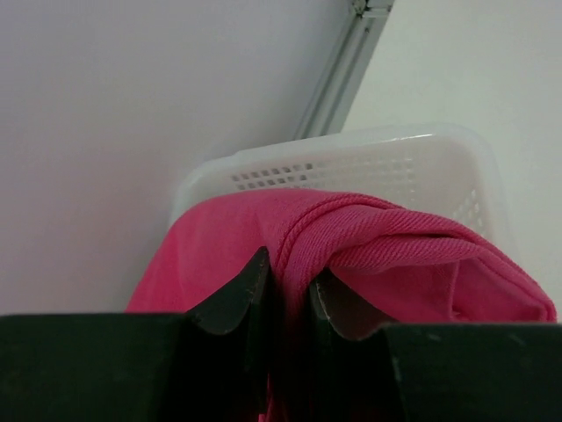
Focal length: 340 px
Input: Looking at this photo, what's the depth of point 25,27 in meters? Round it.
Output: 0.19 metres.
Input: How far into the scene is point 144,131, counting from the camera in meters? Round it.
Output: 0.27 metres.
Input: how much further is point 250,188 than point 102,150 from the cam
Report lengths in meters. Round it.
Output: 0.08 metres.
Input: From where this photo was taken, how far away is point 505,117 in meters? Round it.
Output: 0.34 metres.
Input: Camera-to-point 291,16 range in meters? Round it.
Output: 0.40 metres.
